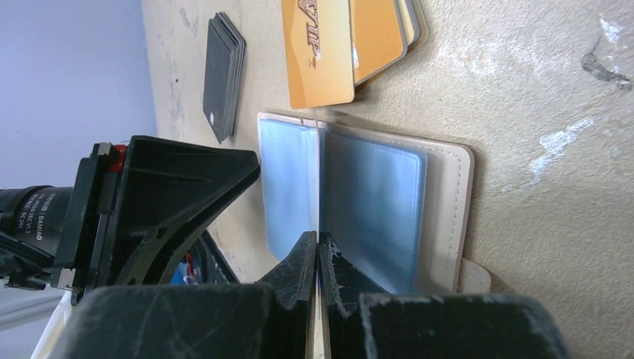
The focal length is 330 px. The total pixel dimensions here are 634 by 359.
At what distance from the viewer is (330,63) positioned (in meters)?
0.14

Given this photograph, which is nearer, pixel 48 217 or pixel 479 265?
pixel 479 265

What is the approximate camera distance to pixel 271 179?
0.21m

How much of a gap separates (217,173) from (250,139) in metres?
0.05

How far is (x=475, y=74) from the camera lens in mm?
101

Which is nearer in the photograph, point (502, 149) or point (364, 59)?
point (502, 149)

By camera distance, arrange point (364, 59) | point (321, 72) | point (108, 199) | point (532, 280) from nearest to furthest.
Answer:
point (532, 280)
point (364, 59)
point (321, 72)
point (108, 199)

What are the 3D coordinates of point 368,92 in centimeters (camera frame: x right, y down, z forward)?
(2.0, -4.0, 14.1)

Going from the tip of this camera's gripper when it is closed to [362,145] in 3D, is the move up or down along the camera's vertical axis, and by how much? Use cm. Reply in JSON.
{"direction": "up", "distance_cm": 4.3}

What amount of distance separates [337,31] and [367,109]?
0.04m

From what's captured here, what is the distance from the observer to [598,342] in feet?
0.28

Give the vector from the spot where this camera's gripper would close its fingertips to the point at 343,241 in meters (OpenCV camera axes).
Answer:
(0.012, 0.003, 0.017)

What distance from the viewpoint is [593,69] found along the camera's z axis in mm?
77

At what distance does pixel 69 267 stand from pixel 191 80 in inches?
10.45

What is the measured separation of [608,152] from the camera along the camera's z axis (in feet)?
0.26

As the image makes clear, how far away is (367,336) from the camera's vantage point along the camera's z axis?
1.21 inches

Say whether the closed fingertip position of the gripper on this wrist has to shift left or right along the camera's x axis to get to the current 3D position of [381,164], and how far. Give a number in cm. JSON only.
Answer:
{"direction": "right", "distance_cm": 2.6}

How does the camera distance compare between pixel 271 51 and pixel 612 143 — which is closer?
pixel 612 143

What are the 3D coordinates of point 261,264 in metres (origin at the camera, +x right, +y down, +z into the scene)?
(-0.055, 0.072, 0.291)

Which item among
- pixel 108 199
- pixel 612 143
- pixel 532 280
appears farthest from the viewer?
pixel 108 199

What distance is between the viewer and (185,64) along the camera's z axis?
1.257 feet

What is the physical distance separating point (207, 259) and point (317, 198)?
1.114 ft

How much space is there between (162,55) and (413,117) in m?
0.48

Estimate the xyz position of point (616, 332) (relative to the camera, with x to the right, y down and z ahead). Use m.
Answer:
(0.076, 0.038, 0.083)

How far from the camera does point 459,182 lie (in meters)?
0.11

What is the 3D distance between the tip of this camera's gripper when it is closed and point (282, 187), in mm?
65

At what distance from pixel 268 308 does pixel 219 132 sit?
0.28 m
